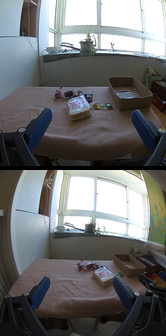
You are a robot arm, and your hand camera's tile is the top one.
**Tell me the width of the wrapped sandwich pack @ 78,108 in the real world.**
9.1 cm

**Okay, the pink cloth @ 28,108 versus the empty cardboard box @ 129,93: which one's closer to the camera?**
the pink cloth

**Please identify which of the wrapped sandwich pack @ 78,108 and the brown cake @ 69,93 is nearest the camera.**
the wrapped sandwich pack

